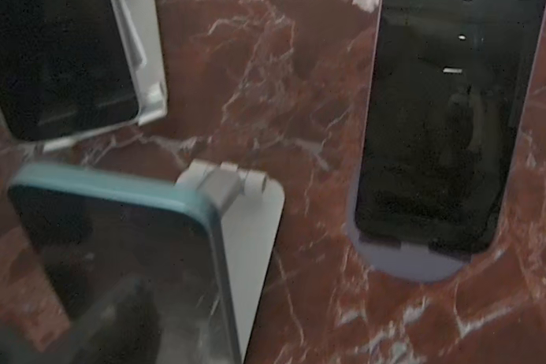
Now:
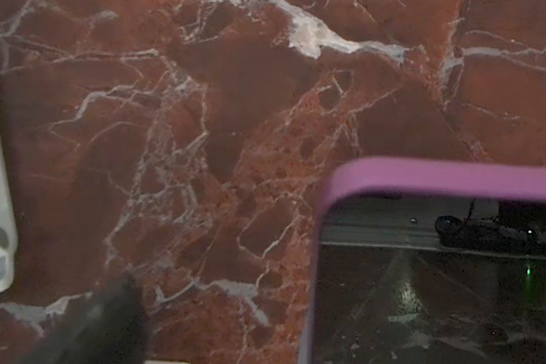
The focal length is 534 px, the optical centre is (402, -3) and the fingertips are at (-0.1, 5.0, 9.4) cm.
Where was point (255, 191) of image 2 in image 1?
[324, 88]
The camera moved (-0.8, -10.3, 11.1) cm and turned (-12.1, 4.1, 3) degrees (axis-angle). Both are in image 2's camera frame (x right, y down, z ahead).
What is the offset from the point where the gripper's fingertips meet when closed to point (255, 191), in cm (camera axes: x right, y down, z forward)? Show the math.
Same point in image 1: (324, 88)
Lens distortion: small
Corrected for the turn = (324, 88) rotated by (12.1, -4.1, -3) degrees = (288, -20)
Shift in y = -20 - 191 = -211 px
Pixels from centre = -20 - (-3) = -17 px
Depth = (focal length · move down - pixels from centre · move ahead) / shift = (534 · (-10.3) - (-17) · 11.1) / (-211) = (-5500.2 - (-188.7)) / (-211) = -5311.5 / (-211) = 25.2 cm
Right of the camera ≈ -6.9 cm
Down from the camera ≈ 8.6 cm
From the fingertips = (right, down, depth) - fingertips = (-6.9, 8.6, 25.2) - (-0.1, 5.0, 9.4) = (-6.8, 3.6, 15.8) cm
Is that point where the fingertips would close? no
